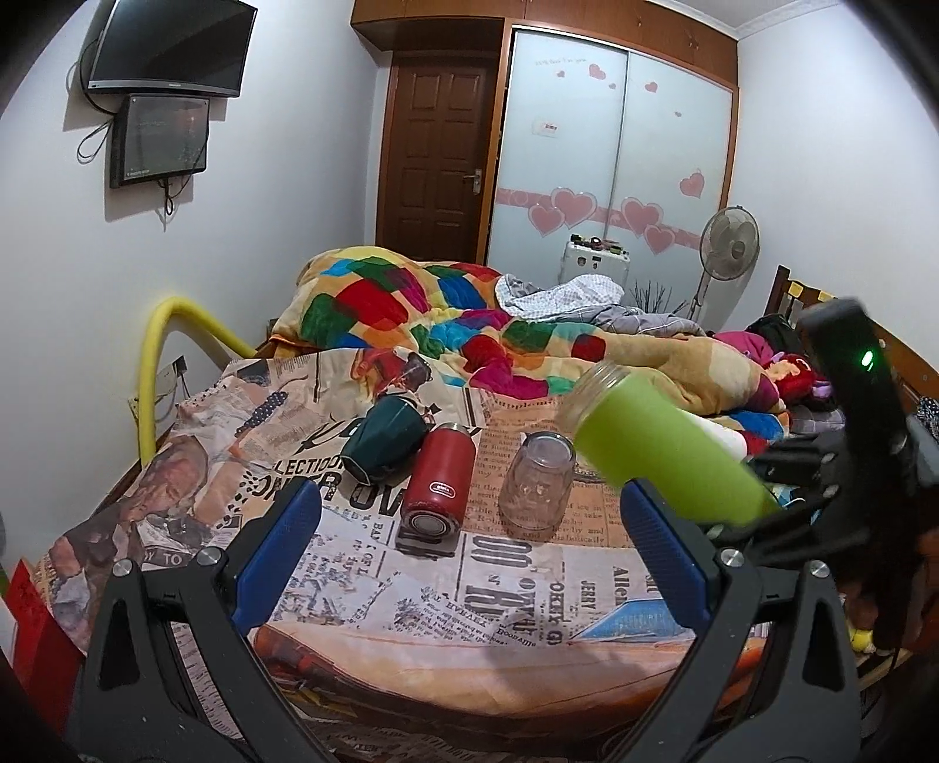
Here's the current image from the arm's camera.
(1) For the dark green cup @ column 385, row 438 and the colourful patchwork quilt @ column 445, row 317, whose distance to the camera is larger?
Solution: The colourful patchwork quilt.
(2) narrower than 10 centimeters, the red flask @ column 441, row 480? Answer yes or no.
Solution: Yes.
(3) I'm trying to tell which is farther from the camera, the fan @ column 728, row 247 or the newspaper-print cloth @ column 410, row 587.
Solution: The fan.
